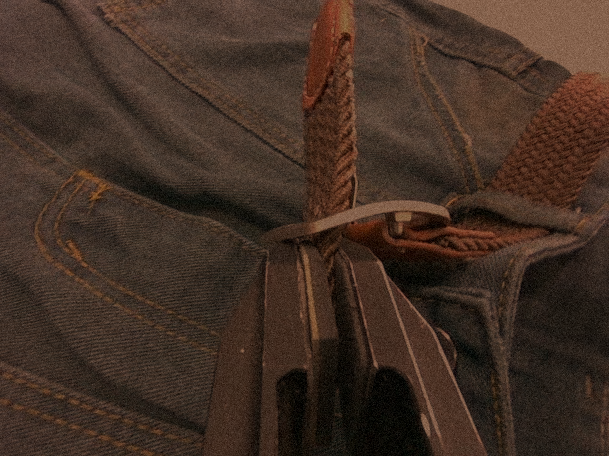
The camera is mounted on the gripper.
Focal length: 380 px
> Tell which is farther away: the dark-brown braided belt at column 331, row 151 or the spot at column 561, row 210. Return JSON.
{"result": "spot at column 561, row 210"}
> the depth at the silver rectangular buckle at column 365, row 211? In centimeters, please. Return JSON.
{"result_cm": 8}
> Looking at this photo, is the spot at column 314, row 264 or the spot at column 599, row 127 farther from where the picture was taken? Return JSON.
{"result": "spot at column 599, row 127"}
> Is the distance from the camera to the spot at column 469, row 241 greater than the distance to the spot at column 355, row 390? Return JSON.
{"result": true}
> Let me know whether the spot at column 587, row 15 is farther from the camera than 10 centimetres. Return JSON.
{"result": true}
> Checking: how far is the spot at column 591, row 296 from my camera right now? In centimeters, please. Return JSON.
{"result_cm": 12}
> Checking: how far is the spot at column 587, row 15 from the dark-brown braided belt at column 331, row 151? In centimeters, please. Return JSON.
{"result_cm": 27}
